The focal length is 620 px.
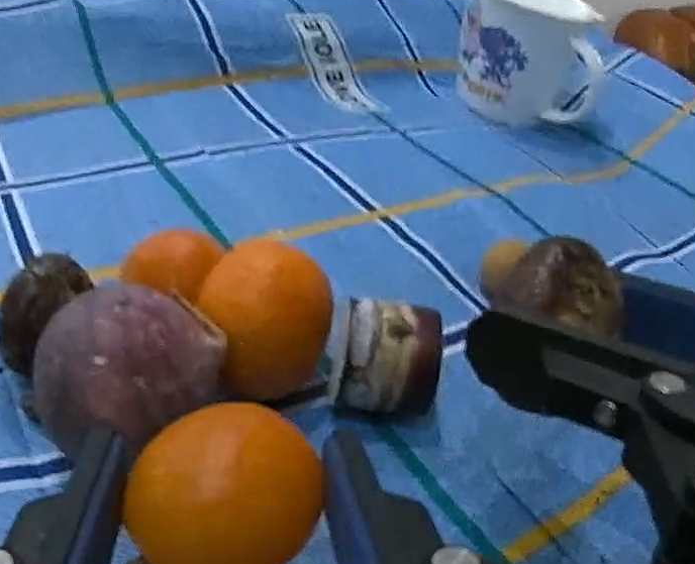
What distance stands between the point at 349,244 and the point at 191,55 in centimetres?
18.7

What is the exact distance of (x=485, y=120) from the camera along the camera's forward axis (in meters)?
0.425

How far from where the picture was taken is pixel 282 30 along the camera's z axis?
39.3 centimetres

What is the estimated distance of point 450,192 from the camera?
1.040ft

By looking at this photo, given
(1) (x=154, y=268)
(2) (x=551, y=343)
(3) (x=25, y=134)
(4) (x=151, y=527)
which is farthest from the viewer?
(3) (x=25, y=134)

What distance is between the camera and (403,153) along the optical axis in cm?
34.7

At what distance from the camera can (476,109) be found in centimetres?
43.6

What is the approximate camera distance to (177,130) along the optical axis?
0.320m

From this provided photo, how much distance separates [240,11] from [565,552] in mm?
366

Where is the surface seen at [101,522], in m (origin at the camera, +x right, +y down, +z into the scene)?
(-0.037, 0.038, 0.086)

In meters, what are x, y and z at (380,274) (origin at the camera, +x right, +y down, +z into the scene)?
(0.013, -0.003, 0.250)

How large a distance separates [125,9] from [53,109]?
8.6 centimetres

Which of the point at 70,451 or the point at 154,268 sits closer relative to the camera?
the point at 70,451

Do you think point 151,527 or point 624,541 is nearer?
point 151,527

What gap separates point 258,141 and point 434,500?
0.220m

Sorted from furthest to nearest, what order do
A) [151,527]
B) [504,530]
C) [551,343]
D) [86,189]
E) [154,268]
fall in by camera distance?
1. [86,189]
2. [154,268]
3. [504,530]
4. [551,343]
5. [151,527]

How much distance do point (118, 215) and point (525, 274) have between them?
0.588 ft

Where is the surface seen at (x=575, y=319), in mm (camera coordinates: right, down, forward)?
(52, 8, 133)

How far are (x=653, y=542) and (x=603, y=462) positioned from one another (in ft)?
0.111

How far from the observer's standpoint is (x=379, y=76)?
1.406 ft

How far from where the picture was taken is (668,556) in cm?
7.5

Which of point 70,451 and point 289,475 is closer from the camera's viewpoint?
point 289,475

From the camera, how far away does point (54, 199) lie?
0.822 ft
